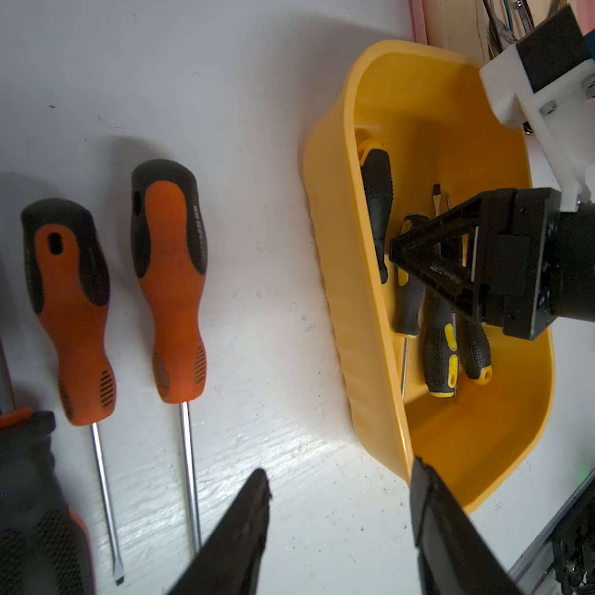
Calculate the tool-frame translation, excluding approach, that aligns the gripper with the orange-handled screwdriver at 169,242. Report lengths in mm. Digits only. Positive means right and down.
(-71, -43)
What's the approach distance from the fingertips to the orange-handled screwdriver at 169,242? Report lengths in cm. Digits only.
7.0
